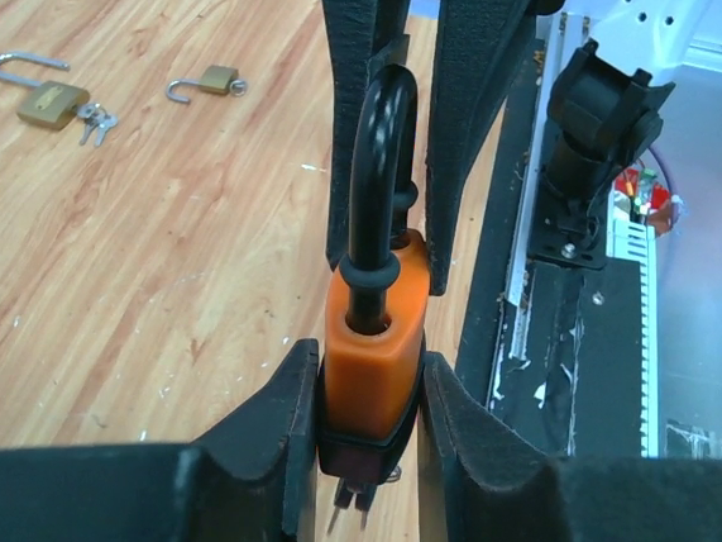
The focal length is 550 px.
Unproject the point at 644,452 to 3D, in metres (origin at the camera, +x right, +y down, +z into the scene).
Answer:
(0.213, 0.136, 0.395)

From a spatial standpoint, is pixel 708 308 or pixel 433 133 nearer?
pixel 433 133

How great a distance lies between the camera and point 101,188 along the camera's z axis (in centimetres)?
52.6

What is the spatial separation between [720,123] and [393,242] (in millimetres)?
662

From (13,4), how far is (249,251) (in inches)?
19.14

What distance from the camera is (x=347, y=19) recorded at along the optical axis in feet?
0.32

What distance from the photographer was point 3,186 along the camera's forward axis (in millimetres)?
524

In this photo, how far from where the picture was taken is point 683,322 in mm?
461

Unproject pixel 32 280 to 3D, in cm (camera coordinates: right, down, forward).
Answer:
(-27.7, 0.8, 46.8)

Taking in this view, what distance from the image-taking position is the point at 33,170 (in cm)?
53.7

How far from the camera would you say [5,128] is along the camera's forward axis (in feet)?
1.86

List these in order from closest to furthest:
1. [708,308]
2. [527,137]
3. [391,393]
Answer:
[391,393], [708,308], [527,137]

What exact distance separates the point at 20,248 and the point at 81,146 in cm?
12.8

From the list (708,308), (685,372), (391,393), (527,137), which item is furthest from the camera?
(527,137)

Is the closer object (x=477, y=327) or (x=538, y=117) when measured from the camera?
(x=477, y=327)

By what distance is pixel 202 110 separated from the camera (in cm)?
59.0

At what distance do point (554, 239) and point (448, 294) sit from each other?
4.66 inches

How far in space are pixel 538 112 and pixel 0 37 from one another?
62.2cm

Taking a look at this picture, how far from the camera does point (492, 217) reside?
526mm

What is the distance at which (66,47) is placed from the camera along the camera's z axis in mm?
643

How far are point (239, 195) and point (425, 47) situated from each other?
31.2 centimetres

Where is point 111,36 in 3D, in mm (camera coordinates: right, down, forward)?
(-291, -275, 656)

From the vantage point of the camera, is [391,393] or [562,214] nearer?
[391,393]
